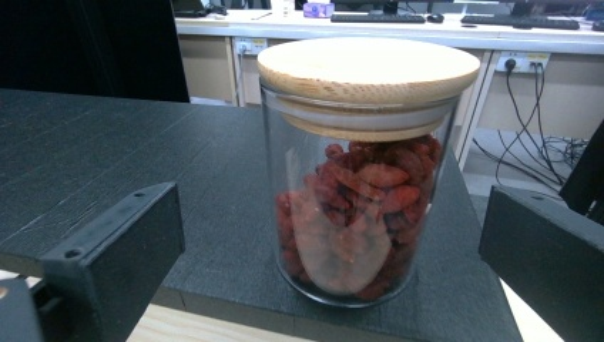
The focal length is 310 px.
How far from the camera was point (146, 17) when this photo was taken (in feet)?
3.923

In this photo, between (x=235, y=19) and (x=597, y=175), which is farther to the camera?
(x=235, y=19)

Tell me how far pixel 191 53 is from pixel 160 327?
161.2 centimetres

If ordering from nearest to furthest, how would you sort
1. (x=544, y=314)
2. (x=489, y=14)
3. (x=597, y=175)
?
(x=544, y=314)
(x=597, y=175)
(x=489, y=14)

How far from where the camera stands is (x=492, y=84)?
4.469 feet

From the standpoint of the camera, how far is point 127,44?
1252mm

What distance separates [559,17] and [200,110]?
1794 millimetres

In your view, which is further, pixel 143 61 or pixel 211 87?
pixel 211 87

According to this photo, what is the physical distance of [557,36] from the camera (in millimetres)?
1211

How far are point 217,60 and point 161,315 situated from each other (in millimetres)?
1536

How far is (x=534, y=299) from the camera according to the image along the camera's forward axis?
0.074m

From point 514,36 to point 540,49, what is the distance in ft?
0.367

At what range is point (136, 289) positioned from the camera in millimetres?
70

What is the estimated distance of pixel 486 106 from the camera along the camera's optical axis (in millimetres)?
1421

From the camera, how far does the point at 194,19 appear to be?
61.87 inches

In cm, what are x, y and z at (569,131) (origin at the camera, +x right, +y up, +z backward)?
(122.3, 18.3, -139.8)

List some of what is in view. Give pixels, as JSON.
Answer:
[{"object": "glass jar", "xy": [363, 185]}]

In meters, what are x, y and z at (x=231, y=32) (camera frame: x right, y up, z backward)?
(-0.333, 0.674, -1.483)
